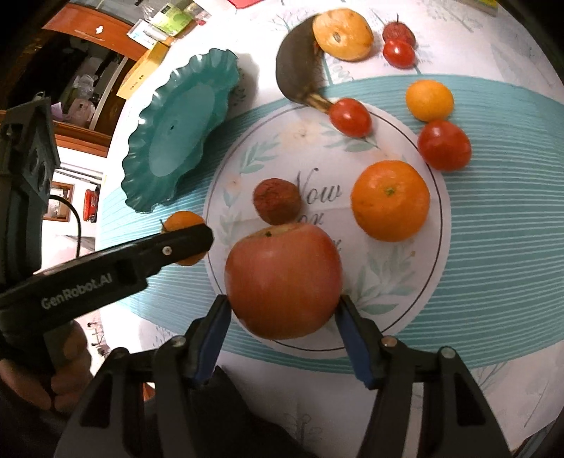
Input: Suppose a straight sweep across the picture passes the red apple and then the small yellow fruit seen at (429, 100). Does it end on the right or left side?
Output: right
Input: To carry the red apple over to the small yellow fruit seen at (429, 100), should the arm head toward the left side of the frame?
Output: no
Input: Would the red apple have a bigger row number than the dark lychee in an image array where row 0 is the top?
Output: yes
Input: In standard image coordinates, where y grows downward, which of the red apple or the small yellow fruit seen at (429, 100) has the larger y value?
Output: the red apple
